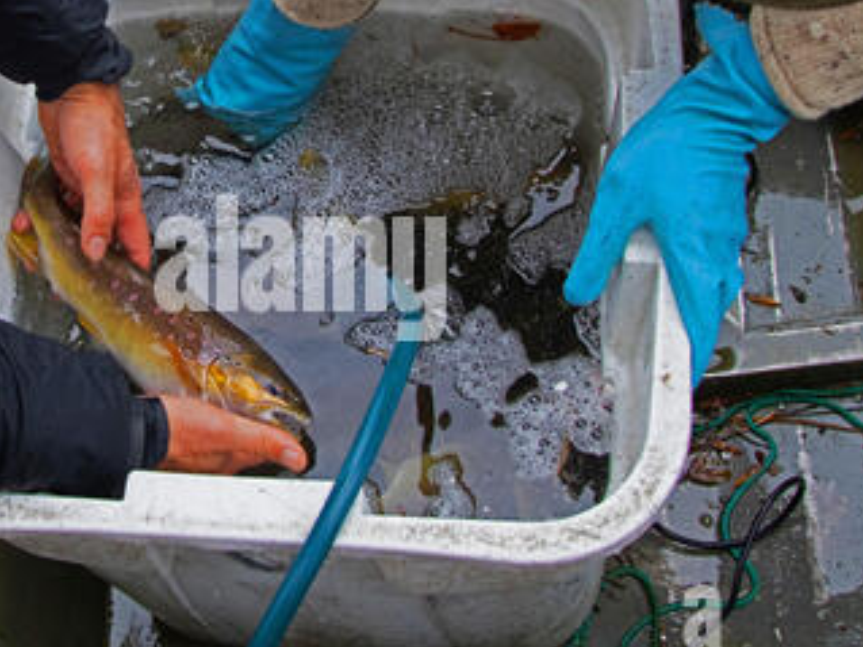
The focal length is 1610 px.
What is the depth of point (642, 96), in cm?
124.2
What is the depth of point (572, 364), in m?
1.34
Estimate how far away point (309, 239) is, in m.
1.43
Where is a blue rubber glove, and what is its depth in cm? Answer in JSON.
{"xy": [688, 182], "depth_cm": 118.3}
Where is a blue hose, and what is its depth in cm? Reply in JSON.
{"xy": [336, 496], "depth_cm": 107.7}
